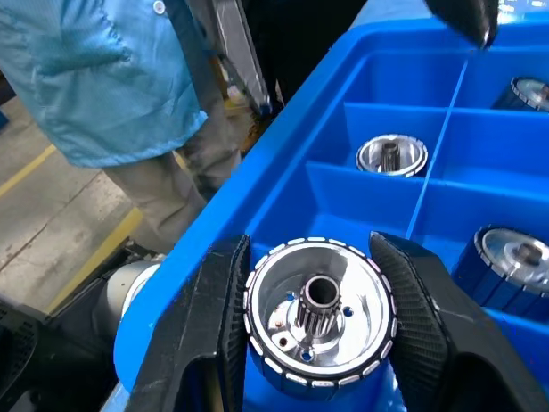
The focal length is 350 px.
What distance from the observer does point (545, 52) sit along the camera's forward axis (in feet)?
0.563

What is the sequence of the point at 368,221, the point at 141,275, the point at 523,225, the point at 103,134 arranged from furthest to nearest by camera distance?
1. the point at 103,134
2. the point at 141,275
3. the point at 368,221
4. the point at 523,225

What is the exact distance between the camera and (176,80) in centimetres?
60.7

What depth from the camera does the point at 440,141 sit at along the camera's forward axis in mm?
157

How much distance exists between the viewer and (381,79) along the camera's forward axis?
0.702 ft

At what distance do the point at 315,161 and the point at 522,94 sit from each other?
4.24 inches

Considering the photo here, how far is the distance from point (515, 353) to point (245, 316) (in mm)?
50

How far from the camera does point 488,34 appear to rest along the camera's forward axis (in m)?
0.092

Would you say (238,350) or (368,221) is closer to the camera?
(238,350)

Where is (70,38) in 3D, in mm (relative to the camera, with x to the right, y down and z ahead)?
(-277, -227, 467)

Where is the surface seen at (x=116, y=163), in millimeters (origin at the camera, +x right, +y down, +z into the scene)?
(-299, -80, 655)

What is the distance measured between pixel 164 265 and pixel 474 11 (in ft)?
0.398

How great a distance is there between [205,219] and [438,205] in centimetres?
9.5

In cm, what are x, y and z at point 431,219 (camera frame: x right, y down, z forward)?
(6.7, 0.6, 15.0)

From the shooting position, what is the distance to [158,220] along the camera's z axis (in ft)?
2.735

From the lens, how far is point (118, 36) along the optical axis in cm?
49.5

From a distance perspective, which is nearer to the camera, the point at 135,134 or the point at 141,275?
the point at 141,275

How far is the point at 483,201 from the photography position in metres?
0.137

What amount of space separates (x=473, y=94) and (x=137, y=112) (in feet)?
1.769

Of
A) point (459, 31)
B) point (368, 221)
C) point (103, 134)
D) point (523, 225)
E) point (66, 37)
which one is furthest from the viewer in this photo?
point (103, 134)

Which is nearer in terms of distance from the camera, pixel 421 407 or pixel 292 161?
pixel 421 407

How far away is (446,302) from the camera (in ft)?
0.217

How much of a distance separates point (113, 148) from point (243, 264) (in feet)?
2.049
